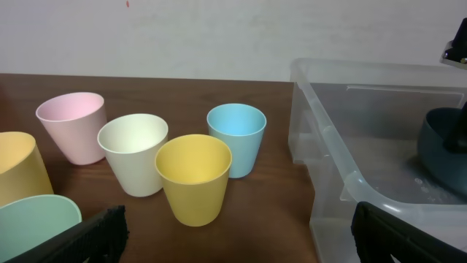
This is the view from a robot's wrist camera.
Q: If the camera pans steadily, which direction, right or left, keeps the container at column 362, row 102 in view the longest?
A: right
Q: If grasping right here misses the yellow cup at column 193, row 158, was the gripper too far to the left or right in the camera view?
A: right
